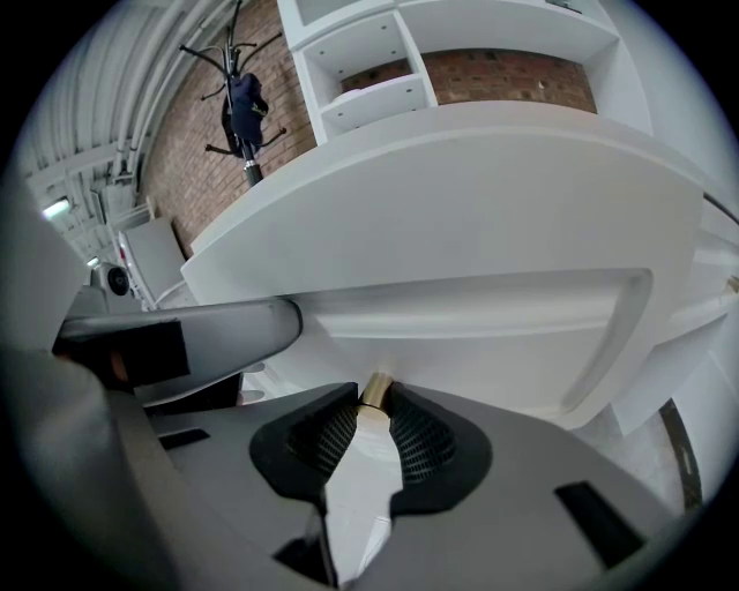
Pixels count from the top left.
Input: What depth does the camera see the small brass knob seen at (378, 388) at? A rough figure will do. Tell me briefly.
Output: 10 centimetres or so.
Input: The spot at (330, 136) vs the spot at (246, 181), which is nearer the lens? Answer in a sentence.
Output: The spot at (330, 136) is in front.
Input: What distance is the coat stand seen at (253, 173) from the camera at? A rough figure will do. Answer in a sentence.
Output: It's 41 centimetres away.
